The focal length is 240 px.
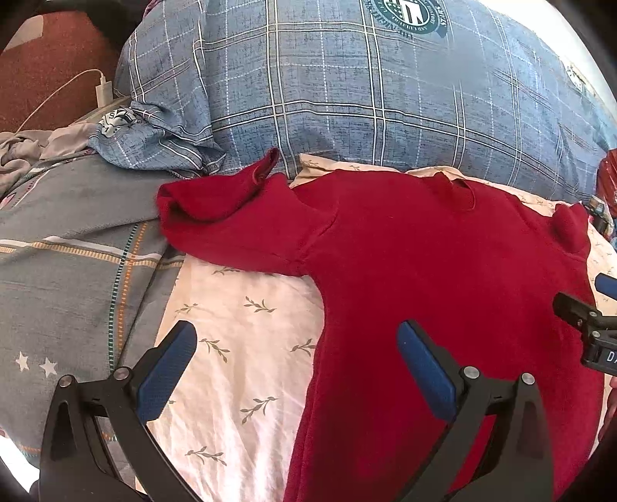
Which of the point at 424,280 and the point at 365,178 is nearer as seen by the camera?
the point at 424,280

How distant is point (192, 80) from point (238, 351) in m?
0.365

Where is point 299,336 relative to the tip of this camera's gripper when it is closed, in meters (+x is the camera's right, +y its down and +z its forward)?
(0.002, 0.020, 0.019)

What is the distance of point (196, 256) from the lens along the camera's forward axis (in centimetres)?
20.8

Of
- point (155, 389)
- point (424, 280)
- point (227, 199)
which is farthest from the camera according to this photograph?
point (227, 199)

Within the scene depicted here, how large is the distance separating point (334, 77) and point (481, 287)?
32.6 centimetres

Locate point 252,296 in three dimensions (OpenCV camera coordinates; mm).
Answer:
(-34, 33, 178)

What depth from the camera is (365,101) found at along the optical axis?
28.5 centimetres

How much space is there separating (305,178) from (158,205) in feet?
0.673

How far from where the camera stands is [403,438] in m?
0.090

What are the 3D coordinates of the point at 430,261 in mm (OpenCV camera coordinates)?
(112, 7, 176)

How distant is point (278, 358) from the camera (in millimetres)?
140

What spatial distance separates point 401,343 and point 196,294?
162 millimetres

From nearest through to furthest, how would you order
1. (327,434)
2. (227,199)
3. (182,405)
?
(327,434) → (182,405) → (227,199)

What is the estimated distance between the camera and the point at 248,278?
191 mm

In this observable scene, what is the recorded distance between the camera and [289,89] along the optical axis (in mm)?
286

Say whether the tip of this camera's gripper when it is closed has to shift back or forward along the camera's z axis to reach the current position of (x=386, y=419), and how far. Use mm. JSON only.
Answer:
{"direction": "back", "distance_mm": 32}

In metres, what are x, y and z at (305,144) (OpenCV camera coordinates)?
(0.013, -0.160, 0.323)

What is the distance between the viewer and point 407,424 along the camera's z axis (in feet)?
0.311

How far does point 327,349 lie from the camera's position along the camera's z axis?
131mm

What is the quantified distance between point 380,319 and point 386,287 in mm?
27

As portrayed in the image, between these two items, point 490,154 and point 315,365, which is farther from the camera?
point 490,154

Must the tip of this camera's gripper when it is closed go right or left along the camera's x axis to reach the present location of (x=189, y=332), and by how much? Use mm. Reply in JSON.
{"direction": "left", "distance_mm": 48}

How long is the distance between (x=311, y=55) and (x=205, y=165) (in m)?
0.235

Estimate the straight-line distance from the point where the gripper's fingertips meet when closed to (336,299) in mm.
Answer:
34

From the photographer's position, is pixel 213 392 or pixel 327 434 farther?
pixel 213 392

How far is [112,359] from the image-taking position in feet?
0.448
